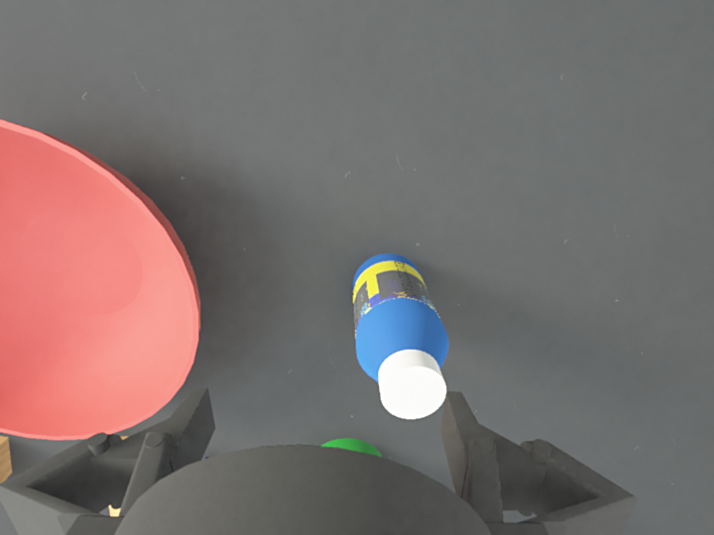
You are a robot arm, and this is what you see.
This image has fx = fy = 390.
3D dist the bottle located at (400,335) to the bowl located at (85,294) (cm): 23.1
3D dist the spot at (383,230) to the spot at (115,86) (cm): 18.5
3D dist the spot at (347,194) to the spot at (362,334) (cm): 10.0
3D dist the spot at (49,168) to the spot at (70,98) (cm): 4.4
the bottle located at (400,335) z-depth (cm): 19.0
